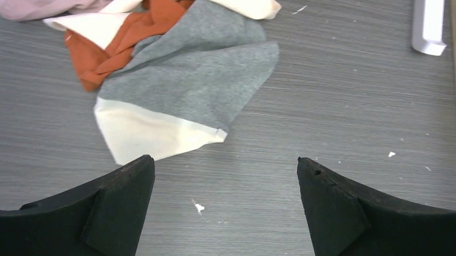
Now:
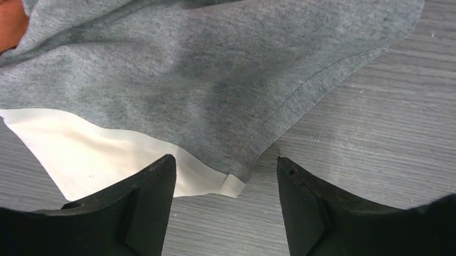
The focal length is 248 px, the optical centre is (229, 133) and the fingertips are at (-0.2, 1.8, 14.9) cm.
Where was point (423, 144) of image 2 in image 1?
[299, 111]
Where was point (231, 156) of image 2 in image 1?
[218, 120]
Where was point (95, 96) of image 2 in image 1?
[152, 92]
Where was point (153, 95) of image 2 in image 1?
[179, 93]
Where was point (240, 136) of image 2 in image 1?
[221, 112]
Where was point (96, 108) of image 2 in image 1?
[150, 99]
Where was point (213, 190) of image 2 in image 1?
[211, 139]
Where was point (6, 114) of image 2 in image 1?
[102, 103]
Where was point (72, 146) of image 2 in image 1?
[130, 124]
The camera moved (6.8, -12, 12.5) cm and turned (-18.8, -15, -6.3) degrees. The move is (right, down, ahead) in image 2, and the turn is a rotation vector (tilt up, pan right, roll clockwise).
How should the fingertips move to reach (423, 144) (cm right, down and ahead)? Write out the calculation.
In image 1: (299, 111)
Lens distortion: small
With the camera's turn undone = (299, 111) rotated by (18.8, 15, 6.3) degrees = (395, 28)
Parallax in y = 28 - 144 = -116 px
Pixels from centre = 28 - 133 = -105 px
Depth = (focal length * move down - pixels from centre * move ahead) / parallax = (248 * (-12) - (-105) * 12.5) / (-116) = (-2976 - (-1312.5)) / (-116) = -1663.5 / (-116) = 14.3 cm
Right of the camera = (x - centre x) * depth / focal length = (423 - 229) * 14.3 / 248 = 11.2 cm
Down from the camera = (y - centre y) * depth / focal length = (144 - 133) * 14.3 / 248 = 0.6 cm
From the fingertips = (right, down, depth) - fingertips = (11.2, 0.6, 14.3) - (-0.2, 1.8, 14.9) = (11.4, -1.2, -0.6) cm
If I closed now, would that point be between the fingertips? no
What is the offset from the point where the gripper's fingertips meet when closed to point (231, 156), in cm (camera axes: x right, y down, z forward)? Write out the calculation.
In image 1: (218, 120)
Lens distortion: small
With the camera's turn undone = (218, 120) rotated by (18.8, 15, 6.3) degrees = (293, 35)
Parallax in y = 35 - 156 = -121 px
Pixels from centre = 35 - 133 = -98 px
Depth = (focal length * move down - pixels from centre * move ahead) / parallax = (248 * (-12) - (-98) * 12.5) / (-121) = (-2976 - (-1225)) / (-121) = -1751 / (-121) = 14.5 cm
Right of the camera = (x - centre x) * depth / focal length = (231 - 229) * 14.5 / 248 = 0.1 cm
Down from the camera = (y - centre y) * depth / focal length = (156 - 133) * 14.5 / 248 = 1.3 cm
From the fingertips = (right, down, depth) - fingertips = (0.1, 1.3, 14.5) - (-0.2, 1.8, 14.9) = (0.3, -0.5, -0.4) cm
If I closed now, would that point be between the fingertips? yes
